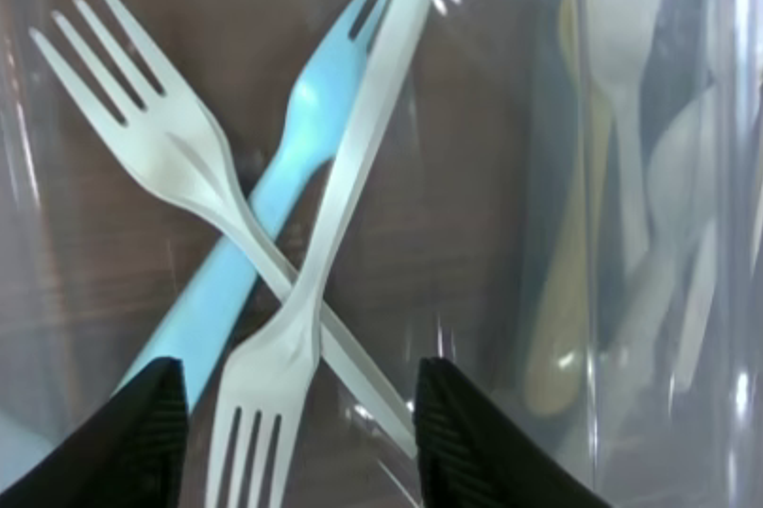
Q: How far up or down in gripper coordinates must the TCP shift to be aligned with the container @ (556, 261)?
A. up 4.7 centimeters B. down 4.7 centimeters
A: B
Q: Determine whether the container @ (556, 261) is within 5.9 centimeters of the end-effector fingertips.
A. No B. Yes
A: A
